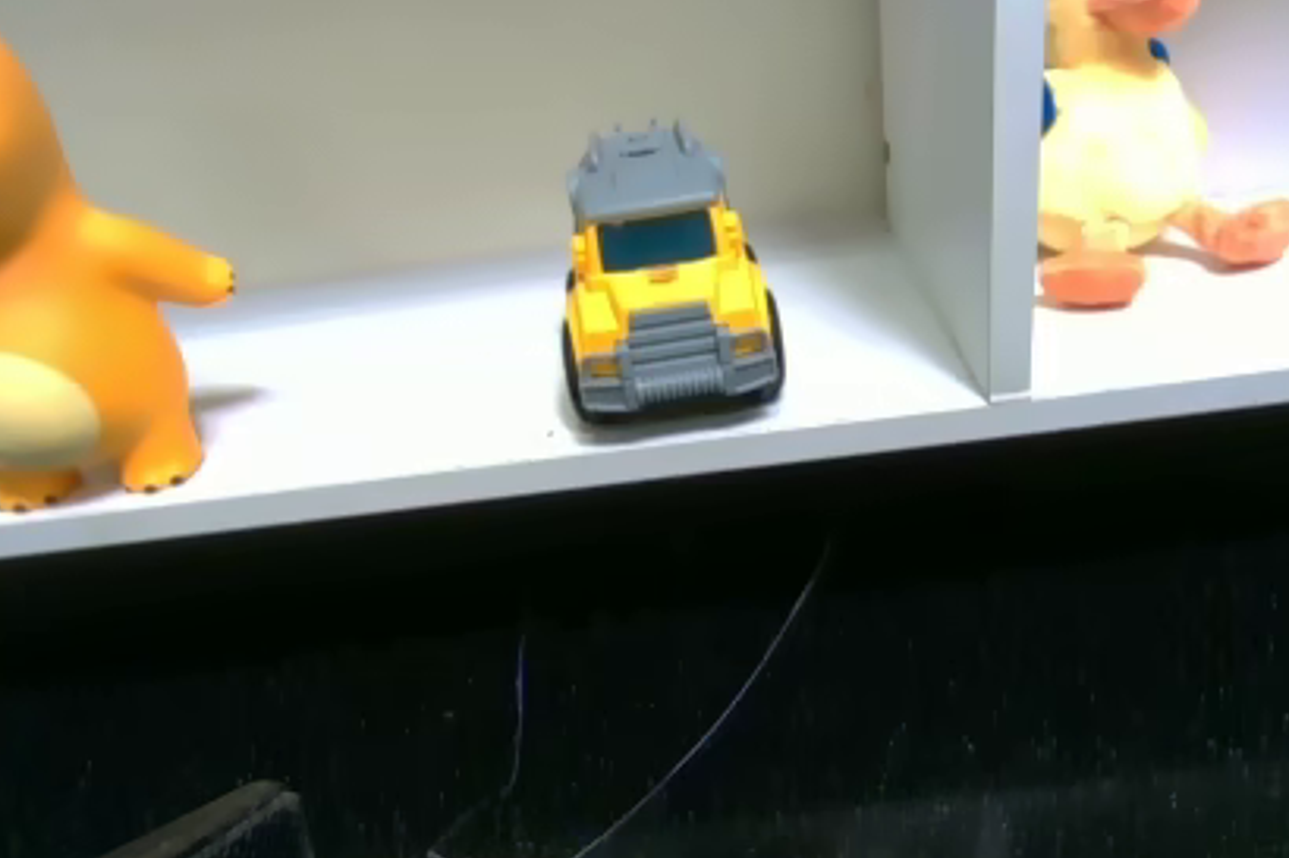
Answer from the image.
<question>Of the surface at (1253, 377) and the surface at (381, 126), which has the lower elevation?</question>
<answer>the surface at (1253, 377)</answer>
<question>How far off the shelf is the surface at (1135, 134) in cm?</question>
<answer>about 4.5 cm</answer>
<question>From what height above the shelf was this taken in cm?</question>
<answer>about 13.6 cm</answer>
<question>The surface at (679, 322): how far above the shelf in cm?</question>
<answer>about 3.1 cm</answer>
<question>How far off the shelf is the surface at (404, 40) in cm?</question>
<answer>about 9.0 cm</answer>
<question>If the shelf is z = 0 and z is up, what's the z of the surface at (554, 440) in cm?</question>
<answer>about 0.0 cm</answer>
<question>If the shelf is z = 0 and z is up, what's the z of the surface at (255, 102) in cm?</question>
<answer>about 7.6 cm</answer>
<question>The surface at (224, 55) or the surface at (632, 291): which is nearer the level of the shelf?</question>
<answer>the surface at (632, 291)</answer>
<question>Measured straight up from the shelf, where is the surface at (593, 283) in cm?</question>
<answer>about 4.0 cm</answer>
